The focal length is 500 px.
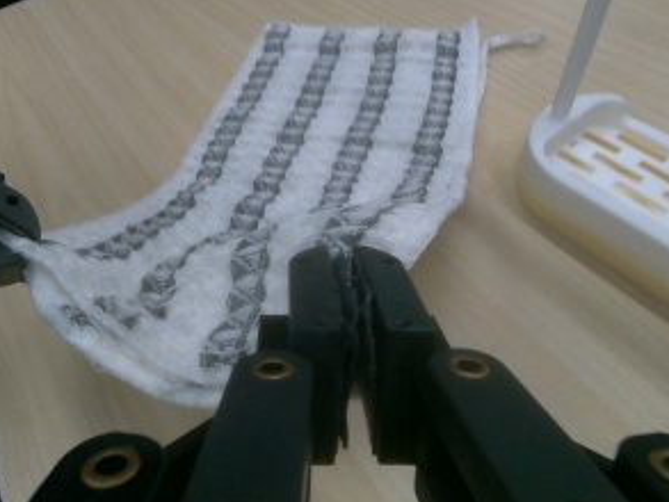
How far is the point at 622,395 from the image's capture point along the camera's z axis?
0.174m

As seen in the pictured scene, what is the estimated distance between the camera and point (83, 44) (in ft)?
1.033

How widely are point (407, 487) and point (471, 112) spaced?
181 mm

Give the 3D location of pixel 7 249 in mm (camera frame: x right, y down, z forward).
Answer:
(-81, 0, 117)

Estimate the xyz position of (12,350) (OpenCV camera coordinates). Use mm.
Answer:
(-130, 40, 189)

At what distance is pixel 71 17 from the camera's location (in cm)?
33.6

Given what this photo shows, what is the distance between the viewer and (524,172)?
217 mm

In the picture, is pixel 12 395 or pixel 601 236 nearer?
pixel 12 395

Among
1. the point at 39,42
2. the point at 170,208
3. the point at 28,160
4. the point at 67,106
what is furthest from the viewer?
the point at 39,42

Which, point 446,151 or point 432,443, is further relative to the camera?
point 446,151

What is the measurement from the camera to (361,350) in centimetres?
8.4

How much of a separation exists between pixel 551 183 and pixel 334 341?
16.0 cm

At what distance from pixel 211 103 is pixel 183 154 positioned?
0.133 ft

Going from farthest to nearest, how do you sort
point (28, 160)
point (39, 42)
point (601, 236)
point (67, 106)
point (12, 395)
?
point (39, 42)
point (67, 106)
point (28, 160)
point (601, 236)
point (12, 395)

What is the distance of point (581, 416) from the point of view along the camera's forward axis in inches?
6.73

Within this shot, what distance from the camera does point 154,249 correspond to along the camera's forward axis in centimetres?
19.9

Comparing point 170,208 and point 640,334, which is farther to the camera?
point 170,208

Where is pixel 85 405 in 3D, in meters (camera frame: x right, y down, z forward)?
(-0.092, 0.057, 0.175)

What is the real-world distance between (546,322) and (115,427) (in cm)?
16.2

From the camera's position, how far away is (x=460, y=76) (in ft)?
0.906

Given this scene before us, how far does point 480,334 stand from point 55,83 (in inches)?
11.10

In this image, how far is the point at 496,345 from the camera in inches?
7.33
